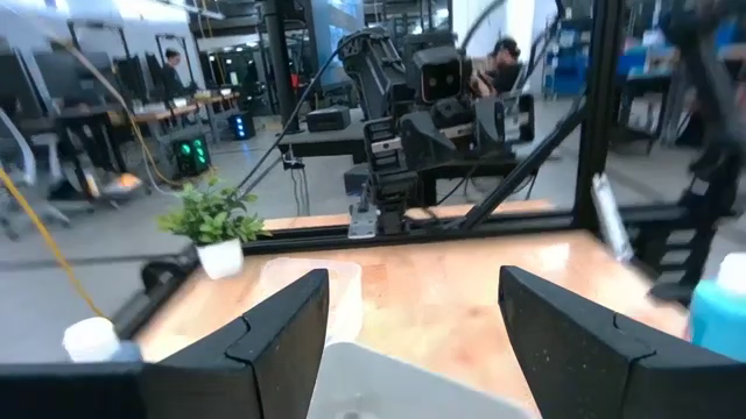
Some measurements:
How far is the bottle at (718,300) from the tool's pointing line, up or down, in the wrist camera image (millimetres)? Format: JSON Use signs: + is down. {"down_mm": 103}
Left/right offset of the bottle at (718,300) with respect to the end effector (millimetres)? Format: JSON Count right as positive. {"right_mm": 249}
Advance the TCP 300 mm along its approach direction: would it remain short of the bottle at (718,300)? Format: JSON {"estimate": false}
